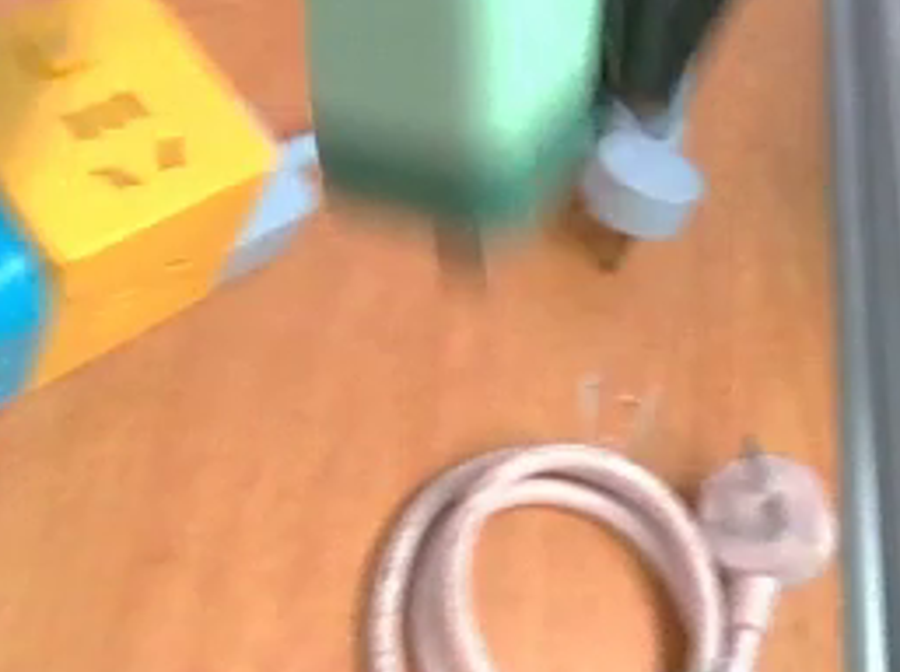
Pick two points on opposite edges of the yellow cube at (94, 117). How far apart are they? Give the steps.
Real span ≈ 7.8 cm
Endpoints: (50, 7), (173, 312)
Span in the image = √((173 − 50)² + (312 − 7)²) = 329 px
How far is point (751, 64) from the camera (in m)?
0.521
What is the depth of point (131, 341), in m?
0.359
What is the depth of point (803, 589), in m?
0.393
